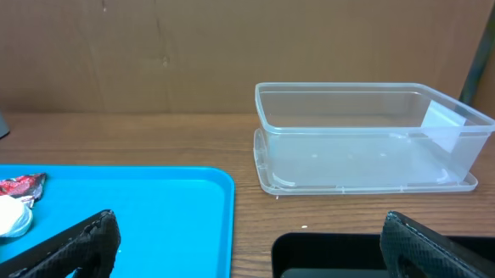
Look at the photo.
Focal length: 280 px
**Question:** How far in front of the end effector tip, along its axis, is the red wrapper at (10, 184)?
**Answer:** around 0.224 meters

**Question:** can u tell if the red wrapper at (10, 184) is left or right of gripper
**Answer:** left

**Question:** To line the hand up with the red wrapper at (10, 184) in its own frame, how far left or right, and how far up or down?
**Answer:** left by 0.320 meters; down by 0.153 meters

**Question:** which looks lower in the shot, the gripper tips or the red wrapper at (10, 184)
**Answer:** the gripper tips

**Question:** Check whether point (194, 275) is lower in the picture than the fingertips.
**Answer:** yes

